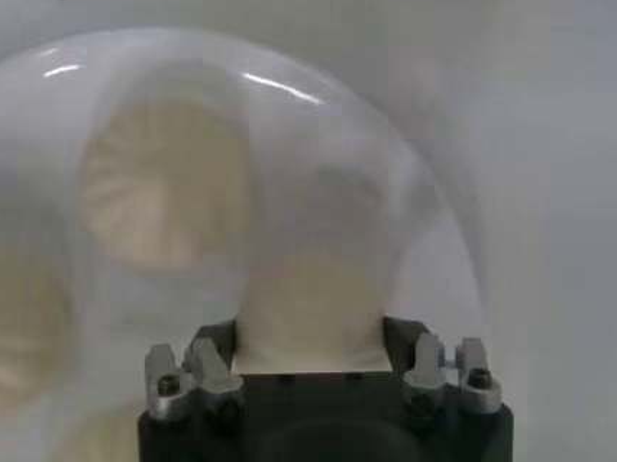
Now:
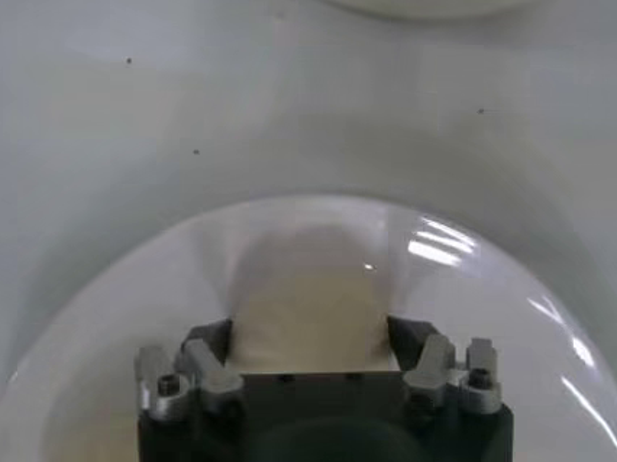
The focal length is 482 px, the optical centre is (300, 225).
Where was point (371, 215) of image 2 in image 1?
[234, 52]
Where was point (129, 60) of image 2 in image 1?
out of view
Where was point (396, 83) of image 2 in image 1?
out of view
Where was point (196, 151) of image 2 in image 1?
out of view
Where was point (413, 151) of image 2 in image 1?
[283, 3]
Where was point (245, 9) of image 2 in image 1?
out of view
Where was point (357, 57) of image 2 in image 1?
out of view
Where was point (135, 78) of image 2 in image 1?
out of view
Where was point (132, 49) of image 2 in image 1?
out of view
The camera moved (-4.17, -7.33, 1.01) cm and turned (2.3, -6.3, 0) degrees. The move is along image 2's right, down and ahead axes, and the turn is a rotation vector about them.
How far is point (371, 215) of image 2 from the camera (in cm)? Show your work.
Match in image 1: (234, 52)
Lens distortion: small
With the camera's turn undone = (234, 52) rotated by (-2.3, 6.3, 0) degrees = (288, 75)
Shift in y = 75 − 215 = -140 px
Pixels from centre = 75 − 225 = -150 px
Depth = (focal length × move down − pixels from centre × move ahead) / shift = (482 × (-7.33) − (-150) × 1.01) / (-140) = (-3533.06 − (-151.5)) / (-140) = -3381.56 / (-140) = 24.2 cm
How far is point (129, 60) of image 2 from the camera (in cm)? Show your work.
Match in image 1: out of view, so can't triangulate
Depth by eye ≈ 25.8 cm
